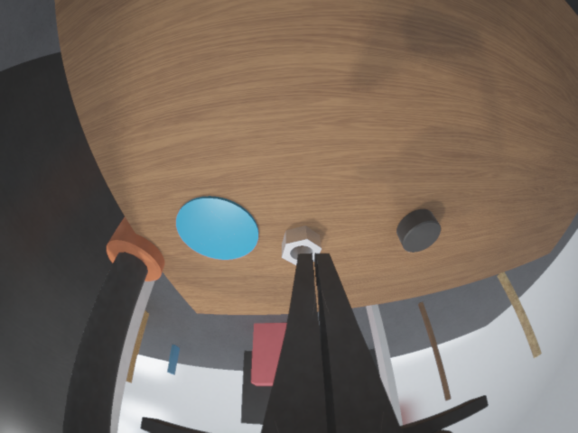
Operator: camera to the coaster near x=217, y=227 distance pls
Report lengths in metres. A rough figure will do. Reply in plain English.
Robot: The z-distance from the camera to the coaster near x=217, y=227 is 0.23 metres.
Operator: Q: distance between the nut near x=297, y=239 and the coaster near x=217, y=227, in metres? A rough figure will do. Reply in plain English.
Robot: Taking depth into account, the nut near x=297, y=239 and the coaster near x=217, y=227 are 0.09 metres apart.
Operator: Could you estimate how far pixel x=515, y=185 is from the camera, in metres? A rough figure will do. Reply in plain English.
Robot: Relative to the camera, pixel x=515, y=185 sits at a depth of 0.20 metres.
